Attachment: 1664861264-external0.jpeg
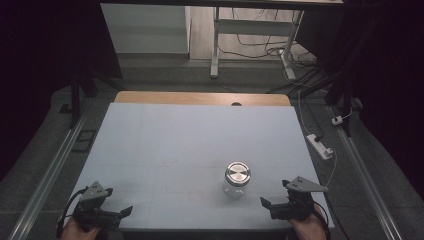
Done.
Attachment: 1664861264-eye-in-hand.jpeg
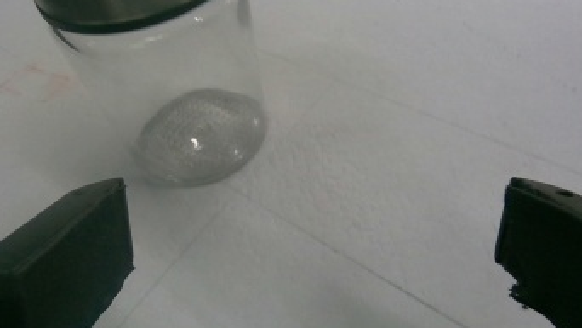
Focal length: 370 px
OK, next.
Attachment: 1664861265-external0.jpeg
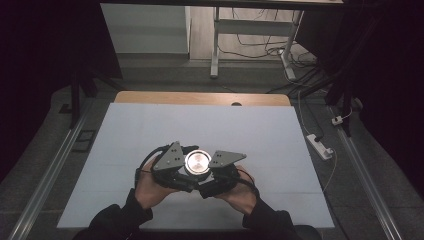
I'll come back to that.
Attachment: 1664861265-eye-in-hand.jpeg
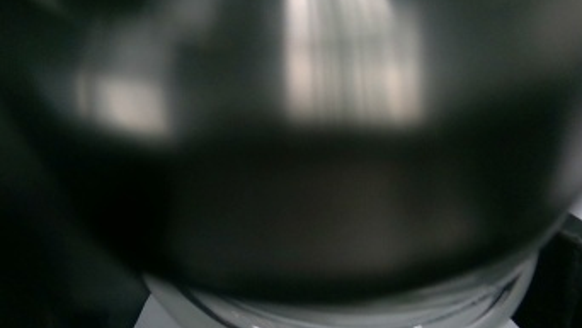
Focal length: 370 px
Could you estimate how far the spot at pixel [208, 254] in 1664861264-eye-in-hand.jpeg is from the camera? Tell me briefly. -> Around 16.2 centimeters.
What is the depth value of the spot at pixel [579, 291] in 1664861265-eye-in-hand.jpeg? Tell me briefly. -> 7.0 centimeters, roughly.
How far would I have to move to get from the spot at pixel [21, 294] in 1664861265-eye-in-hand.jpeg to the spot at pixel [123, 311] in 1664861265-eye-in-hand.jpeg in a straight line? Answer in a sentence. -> I get 1.9 centimeters.
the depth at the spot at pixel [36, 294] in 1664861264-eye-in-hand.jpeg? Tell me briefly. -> Looks like 5.7 centimeters.
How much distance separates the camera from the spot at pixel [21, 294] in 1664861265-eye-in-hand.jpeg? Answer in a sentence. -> I'd estimate 5.6 centimeters.
